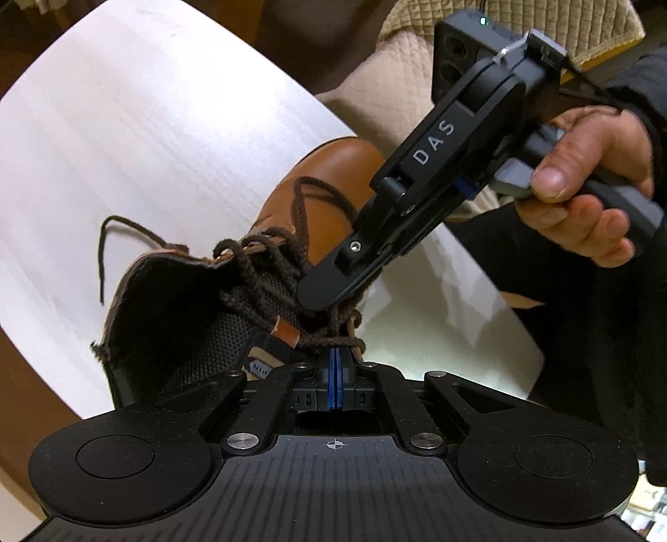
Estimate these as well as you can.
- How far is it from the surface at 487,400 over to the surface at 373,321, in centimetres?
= 23.9
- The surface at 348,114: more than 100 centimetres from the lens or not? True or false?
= false
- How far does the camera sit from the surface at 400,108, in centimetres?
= 61.0
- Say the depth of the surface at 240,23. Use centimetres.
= 56.6
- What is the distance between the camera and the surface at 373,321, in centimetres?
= 31.3
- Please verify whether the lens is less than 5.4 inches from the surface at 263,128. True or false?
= false
